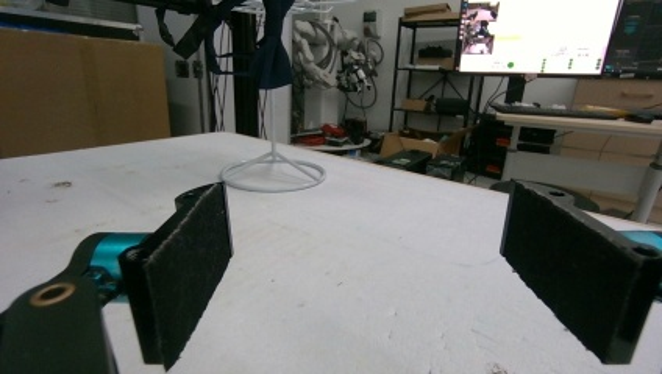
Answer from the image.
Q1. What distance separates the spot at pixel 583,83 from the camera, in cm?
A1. The depth is 202.2 cm.

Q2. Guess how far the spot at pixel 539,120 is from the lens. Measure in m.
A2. It's about 1.256 m away.

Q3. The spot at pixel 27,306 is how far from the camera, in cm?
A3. 5.3 cm, roughly.

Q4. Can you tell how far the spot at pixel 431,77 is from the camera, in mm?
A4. The camera is 3248 mm from the spot at pixel 431,77.

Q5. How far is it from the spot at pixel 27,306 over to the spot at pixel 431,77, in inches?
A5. It comes to 138.4 in.

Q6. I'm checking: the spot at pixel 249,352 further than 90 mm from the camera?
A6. Yep.

